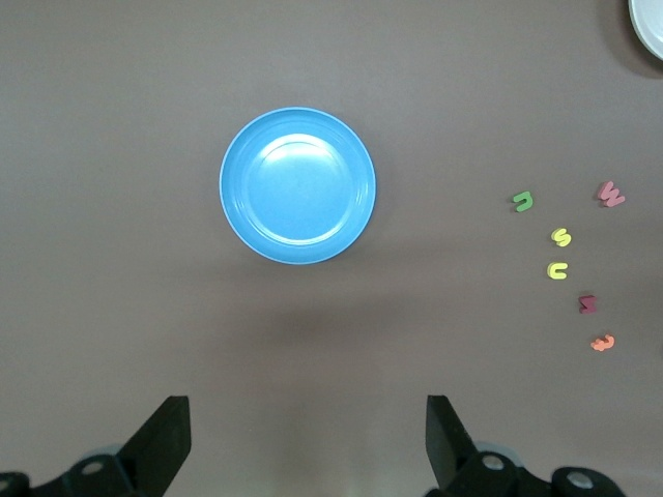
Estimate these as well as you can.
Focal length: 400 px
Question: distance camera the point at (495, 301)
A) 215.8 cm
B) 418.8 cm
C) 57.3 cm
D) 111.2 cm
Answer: C

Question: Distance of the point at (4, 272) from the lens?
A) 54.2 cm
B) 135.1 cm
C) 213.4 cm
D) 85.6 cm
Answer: A

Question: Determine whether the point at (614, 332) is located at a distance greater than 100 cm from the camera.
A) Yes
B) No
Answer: B

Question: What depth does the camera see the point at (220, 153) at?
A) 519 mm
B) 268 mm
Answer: A

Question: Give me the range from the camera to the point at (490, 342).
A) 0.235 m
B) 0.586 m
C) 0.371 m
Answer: B

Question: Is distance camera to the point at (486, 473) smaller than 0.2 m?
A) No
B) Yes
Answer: B

